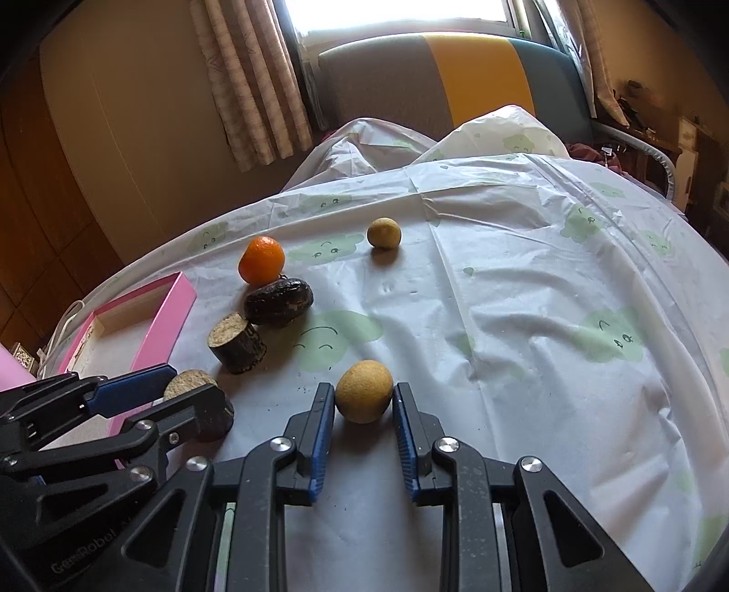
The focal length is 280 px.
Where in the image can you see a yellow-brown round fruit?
(365, 397)

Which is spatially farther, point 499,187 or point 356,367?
point 499,187

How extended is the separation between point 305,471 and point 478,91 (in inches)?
44.08

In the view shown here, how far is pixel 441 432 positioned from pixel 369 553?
5.7 cm

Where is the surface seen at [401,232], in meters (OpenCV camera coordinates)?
(0.033, -0.073, 0.226)

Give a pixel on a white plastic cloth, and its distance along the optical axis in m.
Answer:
[524, 283], 0.156 m

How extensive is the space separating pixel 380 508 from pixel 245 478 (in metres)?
0.059

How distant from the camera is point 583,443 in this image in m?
0.081

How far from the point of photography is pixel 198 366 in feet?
0.572

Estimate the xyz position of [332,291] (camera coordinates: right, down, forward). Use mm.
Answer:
(-20, -19, 194)

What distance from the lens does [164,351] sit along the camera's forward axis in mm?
182

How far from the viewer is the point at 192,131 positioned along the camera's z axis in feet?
2.772

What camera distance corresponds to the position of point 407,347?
0.478ft

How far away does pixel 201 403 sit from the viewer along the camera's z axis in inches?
4.18

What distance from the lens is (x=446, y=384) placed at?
4.91 inches

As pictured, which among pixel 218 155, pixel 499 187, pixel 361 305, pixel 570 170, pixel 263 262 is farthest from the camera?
pixel 218 155

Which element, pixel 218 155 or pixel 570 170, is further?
pixel 218 155

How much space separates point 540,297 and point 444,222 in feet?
0.364

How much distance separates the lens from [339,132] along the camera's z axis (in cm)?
59.8
